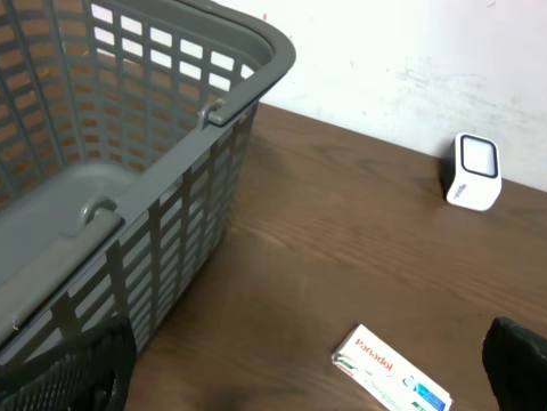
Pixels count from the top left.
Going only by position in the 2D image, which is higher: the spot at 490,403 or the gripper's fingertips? the gripper's fingertips
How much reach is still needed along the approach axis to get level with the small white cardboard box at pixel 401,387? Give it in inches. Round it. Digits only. 8
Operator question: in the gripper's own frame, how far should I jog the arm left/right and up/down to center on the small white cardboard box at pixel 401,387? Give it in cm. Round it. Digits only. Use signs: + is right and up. +10, -27
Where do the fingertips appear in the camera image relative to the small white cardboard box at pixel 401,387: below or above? above
